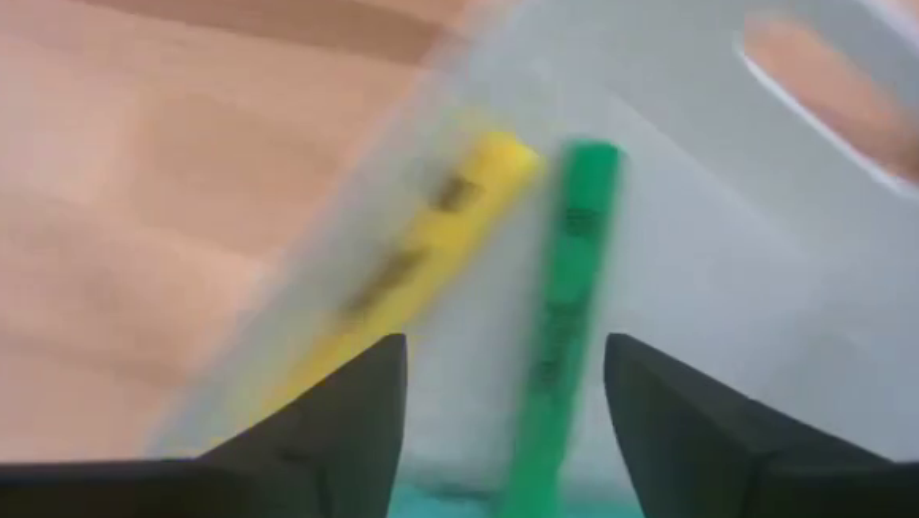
The axial distance from the jaws to the green marker near <530, 498> is 3.9 cm.
The hand-frame displacement from the fingertips to the yellow Sharpie marker near <442, 239> is 1.6 cm left, 0.6 cm up and 6.4 cm forward.
Aligning the fingers with the green marker near <530, 498>, as seen in the wrist camera, takes a vertical move of 7.8 cm down.
Relative to the jaws, the side-to-side position of the green marker near <530, 498> is 1.3 cm right.
